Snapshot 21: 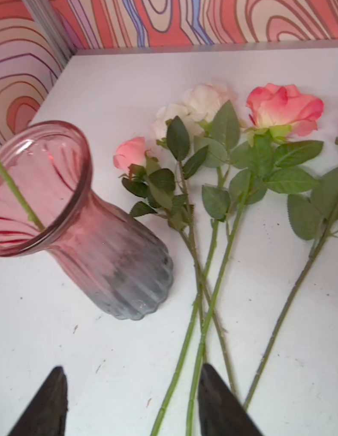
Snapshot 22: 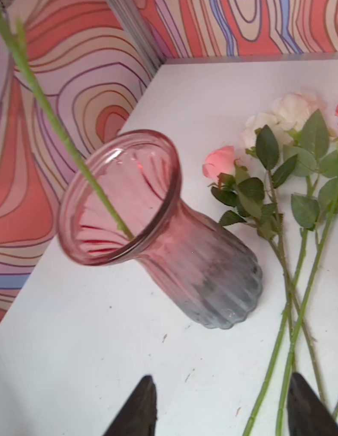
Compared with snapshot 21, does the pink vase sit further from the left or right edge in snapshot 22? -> left
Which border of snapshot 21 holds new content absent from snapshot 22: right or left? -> right
